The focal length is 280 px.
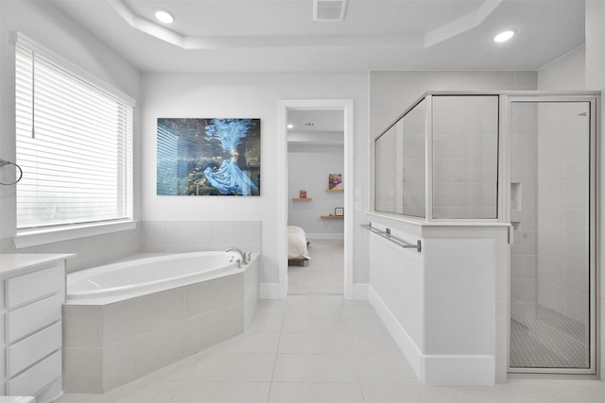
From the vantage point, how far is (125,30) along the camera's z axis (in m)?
2.29

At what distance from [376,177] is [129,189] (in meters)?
2.61

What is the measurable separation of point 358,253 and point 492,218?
1.55 metres

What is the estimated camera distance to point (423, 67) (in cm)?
285

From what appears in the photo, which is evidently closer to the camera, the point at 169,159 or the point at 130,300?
the point at 130,300

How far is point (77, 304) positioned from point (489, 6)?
11.1ft

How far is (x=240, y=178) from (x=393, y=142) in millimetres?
1617

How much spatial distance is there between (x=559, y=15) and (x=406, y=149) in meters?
1.46

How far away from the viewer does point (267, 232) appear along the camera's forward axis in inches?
120

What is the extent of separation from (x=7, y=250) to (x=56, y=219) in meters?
0.40

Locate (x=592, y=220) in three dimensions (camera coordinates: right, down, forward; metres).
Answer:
(1.72, 0.11, 1.63)

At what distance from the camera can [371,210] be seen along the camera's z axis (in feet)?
9.73

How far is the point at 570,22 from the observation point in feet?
6.92

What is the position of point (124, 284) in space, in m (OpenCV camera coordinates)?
(-1.55, 0.72, 2.39)

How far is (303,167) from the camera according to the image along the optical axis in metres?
7.01

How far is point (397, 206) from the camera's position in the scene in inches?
90.7

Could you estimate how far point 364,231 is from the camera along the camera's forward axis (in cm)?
301

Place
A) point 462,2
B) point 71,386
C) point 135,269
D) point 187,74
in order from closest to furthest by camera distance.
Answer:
point 71,386 → point 462,2 → point 135,269 → point 187,74

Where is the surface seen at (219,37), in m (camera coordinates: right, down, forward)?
(-0.76, -1.51, 2.52)

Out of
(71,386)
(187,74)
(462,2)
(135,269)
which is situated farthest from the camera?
(187,74)

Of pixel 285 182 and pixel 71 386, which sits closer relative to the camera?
pixel 71 386

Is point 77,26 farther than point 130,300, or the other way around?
point 77,26

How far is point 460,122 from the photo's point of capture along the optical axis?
1718mm
